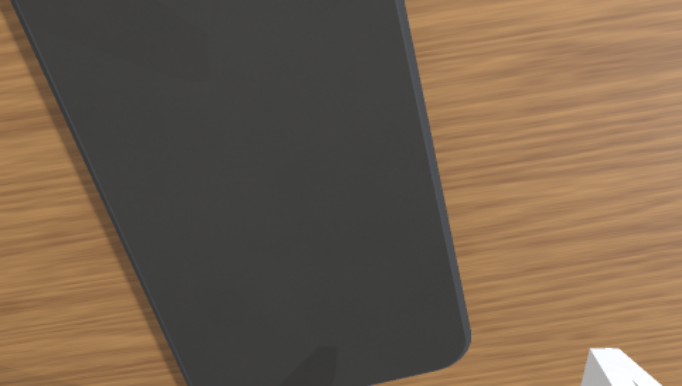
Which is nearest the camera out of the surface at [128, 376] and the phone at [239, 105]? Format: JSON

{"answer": "phone at [239, 105]"}

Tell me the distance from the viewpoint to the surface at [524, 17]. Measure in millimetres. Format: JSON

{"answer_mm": 167}

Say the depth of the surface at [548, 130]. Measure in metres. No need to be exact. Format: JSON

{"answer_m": 0.18}

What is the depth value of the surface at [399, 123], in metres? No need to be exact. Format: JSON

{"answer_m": 0.17}

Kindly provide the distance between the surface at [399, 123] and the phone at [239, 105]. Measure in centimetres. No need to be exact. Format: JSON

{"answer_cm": 4}

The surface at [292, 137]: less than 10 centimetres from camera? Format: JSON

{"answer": false}

